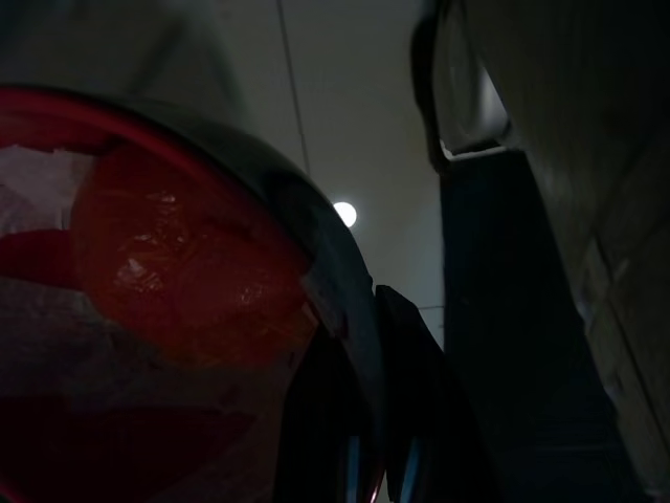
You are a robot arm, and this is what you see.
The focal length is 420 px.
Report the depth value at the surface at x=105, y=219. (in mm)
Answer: 143 mm
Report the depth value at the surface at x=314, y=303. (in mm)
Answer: 70 mm
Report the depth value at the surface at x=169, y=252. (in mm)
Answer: 142 mm
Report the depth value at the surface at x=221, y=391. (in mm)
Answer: 160 mm
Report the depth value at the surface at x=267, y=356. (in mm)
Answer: 149 mm
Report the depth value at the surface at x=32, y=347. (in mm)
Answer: 159 mm
